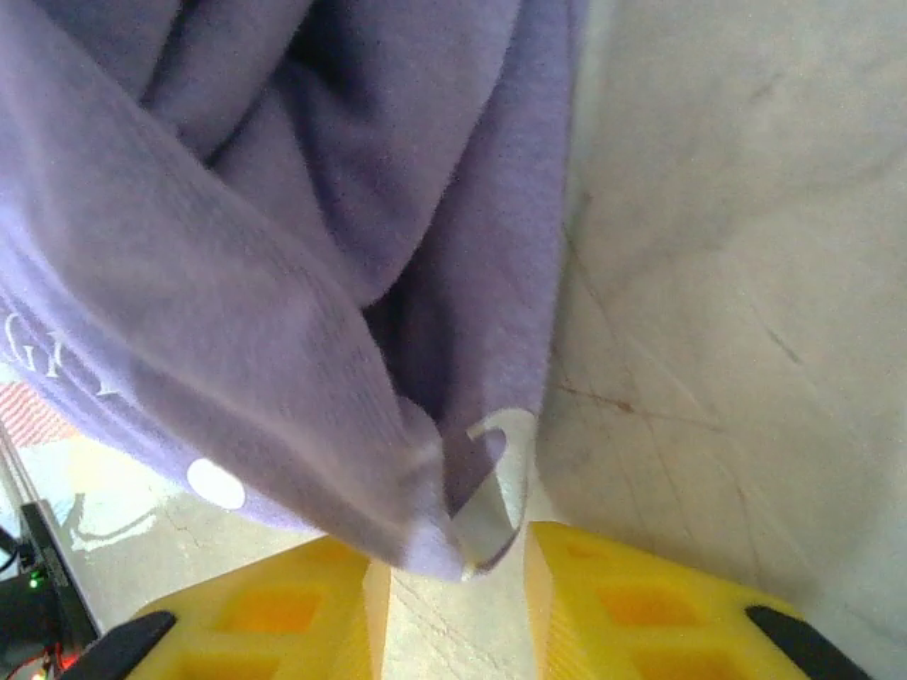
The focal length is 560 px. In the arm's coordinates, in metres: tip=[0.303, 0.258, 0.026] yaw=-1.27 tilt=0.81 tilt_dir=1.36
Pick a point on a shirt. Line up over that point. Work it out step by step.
Shirt: at (284, 284)
Spot straight below the gripper: (455, 551)
Error right in the picture ≈ -0.002 m
Error up in the picture ≈ 0.045 m
Picture right, in the arm's axes = (cos(yaw), sin(yaw)) = (cos(-1.27), sin(-1.27)) = (0.296, -0.955)
Picture up, in the arm's axes = (-sin(yaw), cos(yaw)) = (0.955, 0.296)
Move = error right · picture right + error up · picture up = -0.002 · (0.296, -0.955) + 0.045 · (0.955, 0.296) = (0.042, 0.015) m
New position = tip + move = (0.303, 0.258) + (0.042, 0.015) = (0.345, 0.273) m
Distance to move = √(0.042² + 0.015²) = 0.045 m
Lined up before the move (within 0.02 m)? 0.045 ≥ 0.02, so no
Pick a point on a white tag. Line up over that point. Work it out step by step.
White tag: at (489, 496)
Spot straight below the gripper: (455, 551)
Error right in the picture ≈ 0.004 m
Error up in the picture ≈ 0.009 m
Picture right, in the arm's axes = (cos(yaw), sin(yaw)) = (cos(-1.27), sin(-1.27)) = (0.296, -0.955)
Picture up, in the arm's axes = (-sin(yaw), cos(yaw)) = (0.955, 0.296)
Move = error right · picture right + error up · picture up = 0.004 · (0.296, -0.955) + 0.009 · (0.955, 0.296) = (0.010, -0.001) m
New position = tip + move = (0.303, 0.258) + (0.010, -0.001) = (0.313, 0.257) m
Distance to move = √(0.010² + (-0.001)²) = 0.010 m
Lined up before the move (within 0.02 m)? 0.010 < 0.02, so yes
